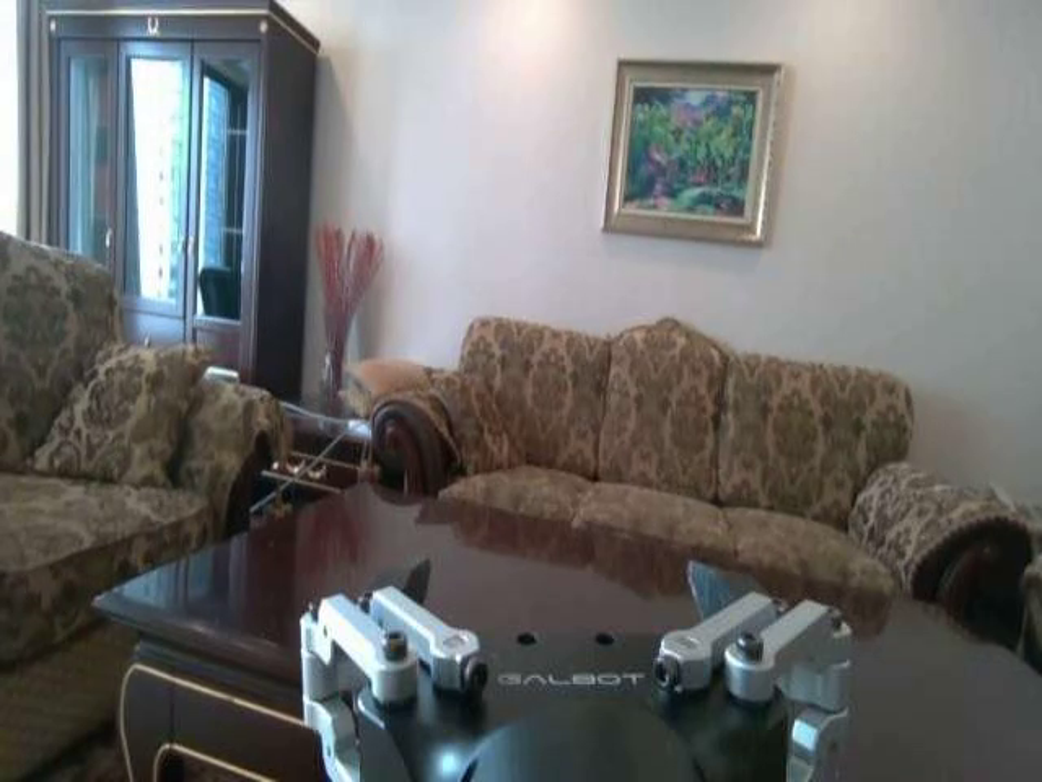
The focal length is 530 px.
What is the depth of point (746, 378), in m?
2.319
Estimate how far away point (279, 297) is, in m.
2.997
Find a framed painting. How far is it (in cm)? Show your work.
Pixel: (691, 150)
Opposite edges: (612, 141), (772, 155)
Apparent size = √((772 - 612)² + (155 - 141)²) = 161 px
True size ≈ 76.9 cm
Distance = focal length · true size / apparent size = 530 · 76.9 / 161 = 253.1 cm
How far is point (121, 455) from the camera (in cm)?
152.7
